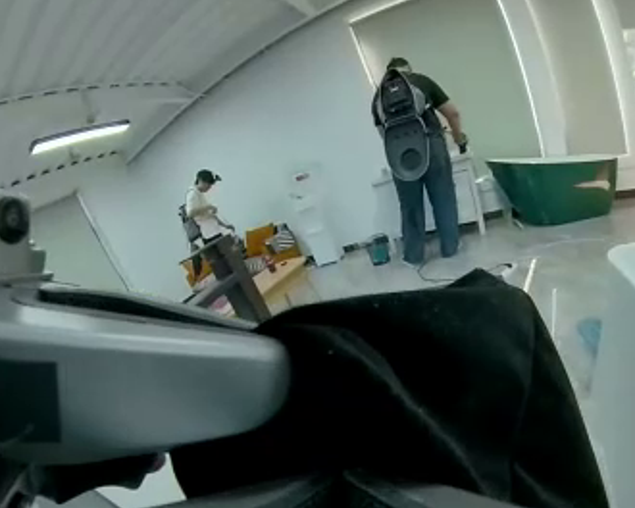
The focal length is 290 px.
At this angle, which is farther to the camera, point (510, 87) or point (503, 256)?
point (510, 87)

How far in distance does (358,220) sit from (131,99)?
307.9 centimetres

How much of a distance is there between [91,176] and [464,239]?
216.60 inches

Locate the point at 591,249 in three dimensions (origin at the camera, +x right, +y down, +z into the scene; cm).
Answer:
(202.9, -15.9, 168.7)

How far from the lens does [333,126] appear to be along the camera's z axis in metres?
3.460

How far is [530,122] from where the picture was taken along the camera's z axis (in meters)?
2.707

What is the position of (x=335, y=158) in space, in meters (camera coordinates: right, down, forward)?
(0.210, -1.161, 3.579)

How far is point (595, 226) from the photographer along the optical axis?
2000 millimetres

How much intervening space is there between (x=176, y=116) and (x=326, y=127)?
2.312m

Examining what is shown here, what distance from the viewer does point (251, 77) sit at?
358.6cm

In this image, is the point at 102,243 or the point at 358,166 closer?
the point at 358,166

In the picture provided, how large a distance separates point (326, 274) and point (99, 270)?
147.54 inches

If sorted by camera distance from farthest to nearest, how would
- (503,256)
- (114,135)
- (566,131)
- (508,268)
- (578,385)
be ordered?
(114,135) → (566,131) → (503,256) → (508,268) → (578,385)

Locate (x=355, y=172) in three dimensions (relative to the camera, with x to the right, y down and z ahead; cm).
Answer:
(44.0, -99.5, 355.2)

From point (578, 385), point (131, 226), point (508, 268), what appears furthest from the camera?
point (131, 226)

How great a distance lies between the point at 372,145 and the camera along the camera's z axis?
3.376 metres

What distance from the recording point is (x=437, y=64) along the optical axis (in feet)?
9.436

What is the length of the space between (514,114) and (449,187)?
1481 millimetres

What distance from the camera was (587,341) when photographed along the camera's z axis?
0.976 meters

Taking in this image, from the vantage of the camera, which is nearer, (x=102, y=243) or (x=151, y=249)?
(x=102, y=243)

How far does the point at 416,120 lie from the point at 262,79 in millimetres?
2261

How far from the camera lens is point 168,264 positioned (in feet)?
16.783

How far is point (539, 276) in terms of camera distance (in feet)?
5.397
